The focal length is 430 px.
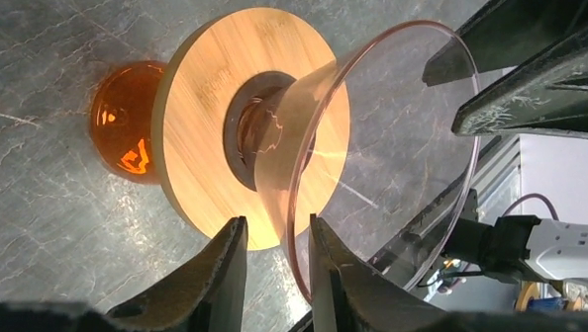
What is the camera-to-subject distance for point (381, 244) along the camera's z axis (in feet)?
0.671

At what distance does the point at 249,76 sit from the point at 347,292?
0.139 m

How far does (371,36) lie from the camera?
0.485m

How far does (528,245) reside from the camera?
543 millimetres

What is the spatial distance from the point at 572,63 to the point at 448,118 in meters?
0.051

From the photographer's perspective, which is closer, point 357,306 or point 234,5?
point 357,306

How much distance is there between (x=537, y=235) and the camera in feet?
1.773

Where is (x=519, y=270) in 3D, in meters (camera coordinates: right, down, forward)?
(0.290, 0.135, 0.555)

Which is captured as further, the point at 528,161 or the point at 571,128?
the point at 528,161

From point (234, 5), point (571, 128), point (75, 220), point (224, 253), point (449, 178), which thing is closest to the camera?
point (224, 253)

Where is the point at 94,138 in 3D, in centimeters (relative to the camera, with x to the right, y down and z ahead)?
(-13.7, -1.9, 28.8)

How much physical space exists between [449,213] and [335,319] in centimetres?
14.4

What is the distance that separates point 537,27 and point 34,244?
30.7 centimetres

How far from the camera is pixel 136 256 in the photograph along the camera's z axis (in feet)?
1.056

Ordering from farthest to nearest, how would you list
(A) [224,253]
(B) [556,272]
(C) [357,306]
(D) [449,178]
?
(B) [556,272]
(D) [449,178]
(A) [224,253]
(C) [357,306]

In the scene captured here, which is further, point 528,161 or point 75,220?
point 528,161

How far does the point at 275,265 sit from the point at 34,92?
0.865ft

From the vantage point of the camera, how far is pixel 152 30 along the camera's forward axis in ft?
1.010

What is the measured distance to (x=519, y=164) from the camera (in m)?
0.862

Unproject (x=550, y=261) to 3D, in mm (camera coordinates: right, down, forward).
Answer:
(304, 113, 511)

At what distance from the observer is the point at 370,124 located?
0.672 feet

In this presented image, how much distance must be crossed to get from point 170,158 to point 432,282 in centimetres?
58.6

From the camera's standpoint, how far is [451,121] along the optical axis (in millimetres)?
193
